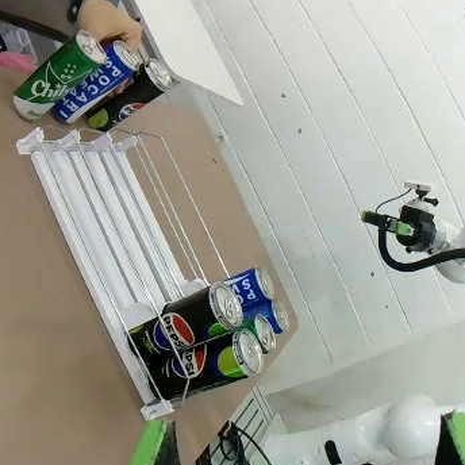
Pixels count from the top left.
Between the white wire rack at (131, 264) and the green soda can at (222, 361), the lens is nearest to the green soda can.
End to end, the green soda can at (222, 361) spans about 13.4 centimeters.
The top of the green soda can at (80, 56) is 13.4 centimeters above the table.
